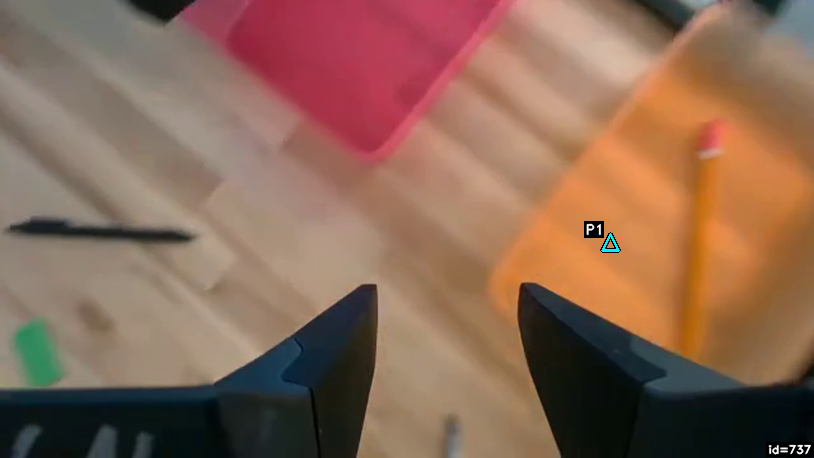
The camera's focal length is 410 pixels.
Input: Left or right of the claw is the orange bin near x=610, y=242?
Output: Right.
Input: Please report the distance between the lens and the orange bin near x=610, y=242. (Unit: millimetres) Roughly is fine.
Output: 329 mm.
